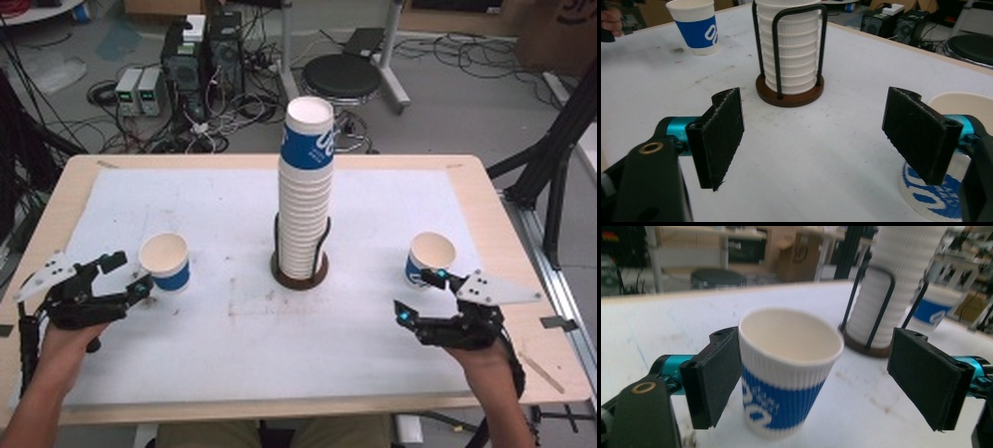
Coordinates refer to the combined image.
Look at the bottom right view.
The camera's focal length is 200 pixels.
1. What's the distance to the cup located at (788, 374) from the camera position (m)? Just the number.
0.123
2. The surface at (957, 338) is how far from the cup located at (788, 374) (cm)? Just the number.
51.9
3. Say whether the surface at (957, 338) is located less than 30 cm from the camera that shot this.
No.
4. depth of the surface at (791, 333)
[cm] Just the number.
17.9
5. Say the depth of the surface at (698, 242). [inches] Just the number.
73.7
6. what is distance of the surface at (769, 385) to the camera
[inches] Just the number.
5.1
